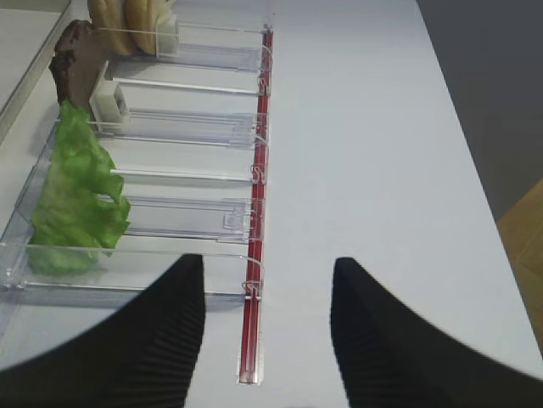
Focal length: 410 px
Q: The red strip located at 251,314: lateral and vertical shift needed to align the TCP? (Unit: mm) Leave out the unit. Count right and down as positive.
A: -14, +119
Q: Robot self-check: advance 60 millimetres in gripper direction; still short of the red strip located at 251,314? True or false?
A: True
